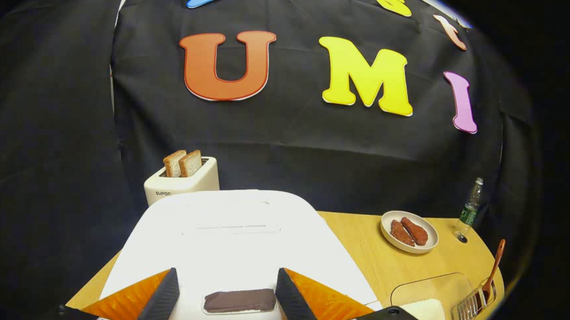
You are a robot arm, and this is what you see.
I need the actual distance from the toaster located at (x=181, y=182) to the bench located at (x=364, y=247), not the on-screen one. In mm, please. Digits only. 421
In the actual world, pixel (x=97, y=257) is how far from pixel (x=188, y=157), in mm? Digits only. 558
i need the depth for the toaster located at (x=181, y=182)
In mm, please. Digits only. 349
Can you tell how far the bench located at (x=364, y=247) is from the camera, in mm? Digits only. 419
What depth does the camera see pixel (x=97, y=257) at, in mm? Digits only. 419
What's the camera-distance offset of pixel (x=114, y=176) beyond pixel (x=188, y=157), in mm? Digits only. 112
How far is pixel (x=204, y=33) from me, looking through this camera, in mm? Digits only. 522
What's the camera depth reading for pixel (x=105, y=90), in mm? Digits only. 455
